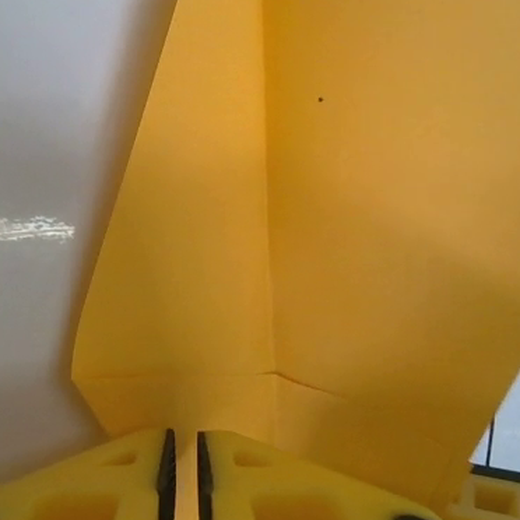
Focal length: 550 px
In the left-right direction, how far is the thin orange-yellow paper sheet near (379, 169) from the fingers in inches? Answer in a sentence. Taken left-right from the claw, the thin orange-yellow paper sheet is located 1.2 inches to the right.
What's the approach-axis offset to the thin orange-yellow paper sheet from the fingertips in inches? Answer in a sentence. In the pointing direction, the distance still to close between the jaws and the thin orange-yellow paper sheet is 0.7 inches.
